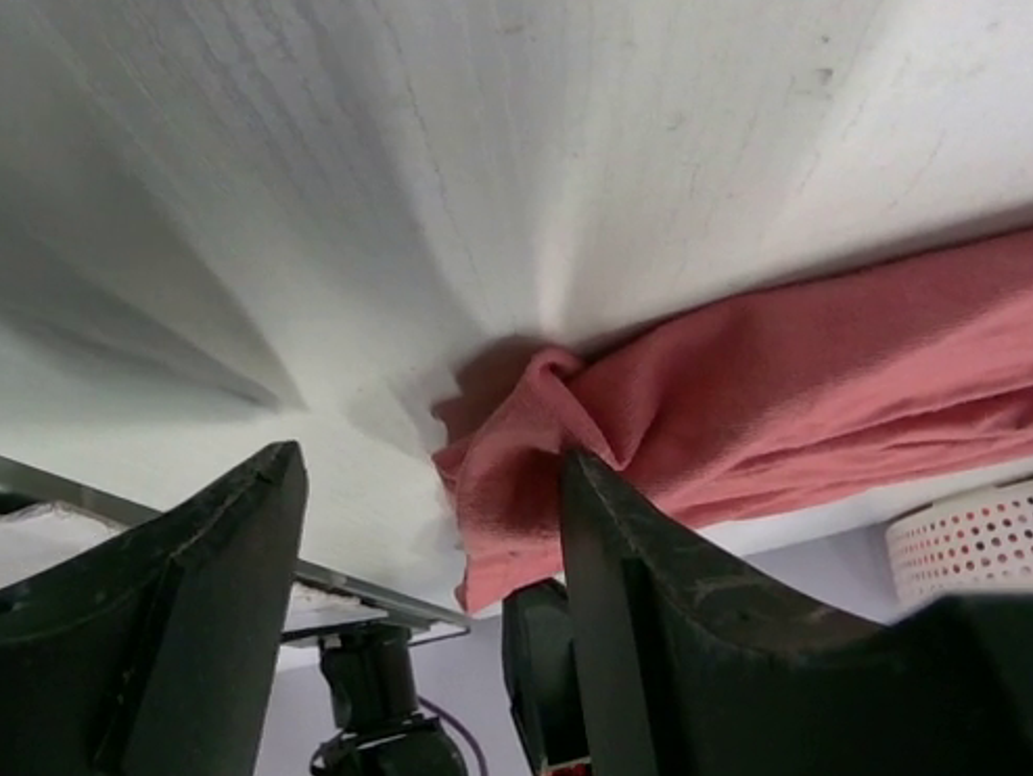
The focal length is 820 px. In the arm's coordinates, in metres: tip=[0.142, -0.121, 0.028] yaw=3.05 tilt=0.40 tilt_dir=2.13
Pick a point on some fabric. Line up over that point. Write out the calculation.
Fabric: pixel (935, 346)
Spot straight below the gripper: (401, 364)
Offset right in the picture ≈ 0.088 m
Offset up in the picture ≈ 0.016 m
Picture right, in the arm's axes = (cos(yaw), sin(yaw)) = (cos(3.05), sin(3.05)) = (-0.996, 0.091)
Picture up, in the arm's axes = (-sin(yaw), cos(yaw)) = (-0.091, -0.996)
Move = offset right × picture right + offset up × picture up = 0.088 × (-0.996, 0.091) + 0.016 × (-0.091, -0.996) = (-0.089, -0.008) m
Goal = tip + move = (0.142, -0.121) + (-0.089, -0.008) = (0.053, -0.129) m
Distance to move = √((-0.089)² + (-0.008)²) = 0.089 m
Lined up already (within 0.02 m)? 0.089 ≥ 0.02, so no
